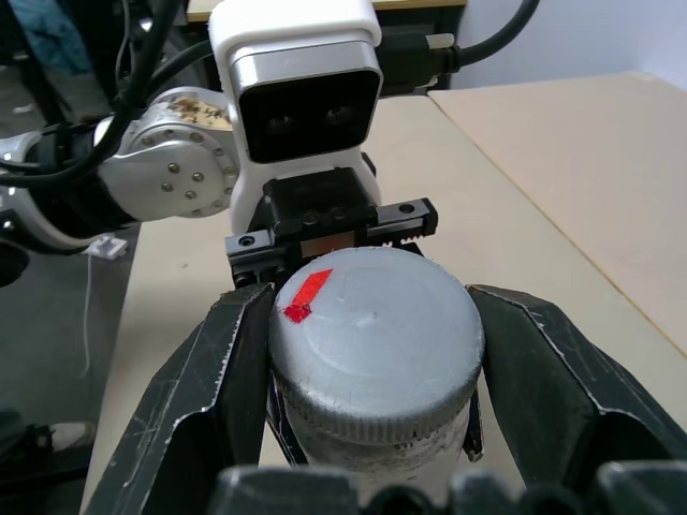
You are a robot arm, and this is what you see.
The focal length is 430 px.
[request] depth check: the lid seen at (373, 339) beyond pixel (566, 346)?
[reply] yes
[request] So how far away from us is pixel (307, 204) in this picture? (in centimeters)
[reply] 14.8
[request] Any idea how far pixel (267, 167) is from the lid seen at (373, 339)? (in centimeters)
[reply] 8.7
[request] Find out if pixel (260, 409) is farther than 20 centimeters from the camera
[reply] no
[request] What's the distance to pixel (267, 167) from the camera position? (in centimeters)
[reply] 15.1
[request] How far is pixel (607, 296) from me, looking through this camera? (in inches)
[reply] 13.2
